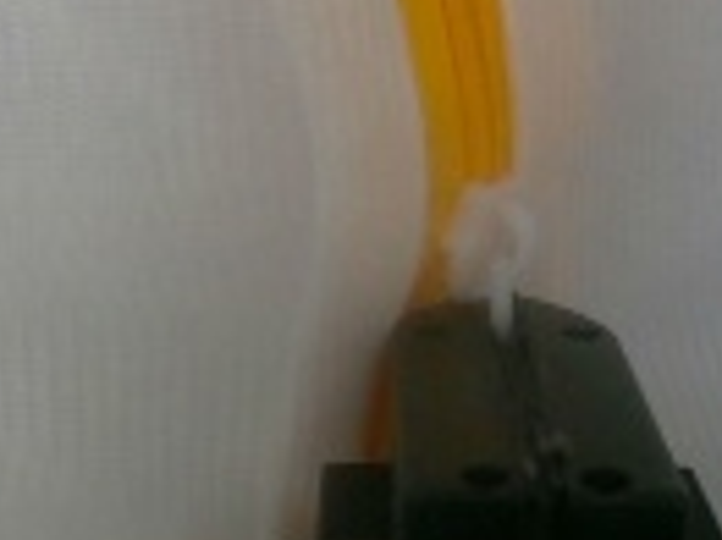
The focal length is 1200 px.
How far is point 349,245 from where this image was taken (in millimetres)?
100

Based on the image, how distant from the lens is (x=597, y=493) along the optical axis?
7.6 cm

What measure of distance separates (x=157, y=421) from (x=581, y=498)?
43 millimetres

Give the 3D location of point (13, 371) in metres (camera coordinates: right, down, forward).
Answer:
(-0.034, 0.010, 0.116)

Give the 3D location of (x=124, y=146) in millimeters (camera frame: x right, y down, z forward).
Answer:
(-23, -12, 116)

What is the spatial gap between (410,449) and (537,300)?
2.7cm

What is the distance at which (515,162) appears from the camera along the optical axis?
0.349ft

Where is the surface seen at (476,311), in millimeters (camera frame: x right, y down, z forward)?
(10, 4, 100)

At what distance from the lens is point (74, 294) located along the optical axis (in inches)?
4.60

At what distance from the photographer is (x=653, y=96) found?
0.414 feet

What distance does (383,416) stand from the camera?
0.337ft

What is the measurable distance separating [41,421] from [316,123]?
4.3cm

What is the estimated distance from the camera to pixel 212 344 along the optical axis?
0.10 meters

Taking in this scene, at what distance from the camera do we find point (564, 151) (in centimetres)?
11.2

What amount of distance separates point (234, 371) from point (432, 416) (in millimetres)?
23

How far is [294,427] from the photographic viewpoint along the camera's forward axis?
10.3 cm

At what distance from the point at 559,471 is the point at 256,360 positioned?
0.03m

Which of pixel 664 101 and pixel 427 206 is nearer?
pixel 427 206
